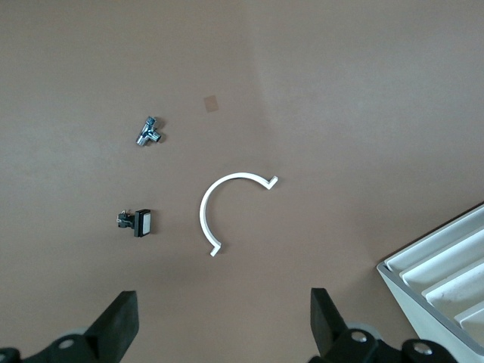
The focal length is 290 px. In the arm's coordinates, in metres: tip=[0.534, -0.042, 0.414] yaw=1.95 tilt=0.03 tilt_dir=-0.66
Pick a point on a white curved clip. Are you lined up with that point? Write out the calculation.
White curved clip: pixel (239, 175)
Going straight down, the gripper lands at: (245, 194)
Gap right in the image ≈ -0.011 m
Gap up in the image ≈ 0.037 m
Image right, in the arm's axes = (cos(yaw), sin(yaw)) = (cos(1.95), sin(1.95)) = (-0.370, 0.929)
Image up, in the arm's axes = (-sin(yaw), cos(yaw)) = (-0.929, -0.370)
Move = gap right × image right + gap up × image up = -0.011 × (-0.370, 0.929) + 0.037 × (-0.929, -0.370) = (-0.030, -0.024) m
Target = tip + move = (0.534, -0.042) + (-0.030, -0.024) = (0.504, -0.066) m
Length of the move = √((-0.030)² + (-0.024)²) = 0.038 m
Lined up (within 0.02 m)? 0.038 ≥ 0.02, so no
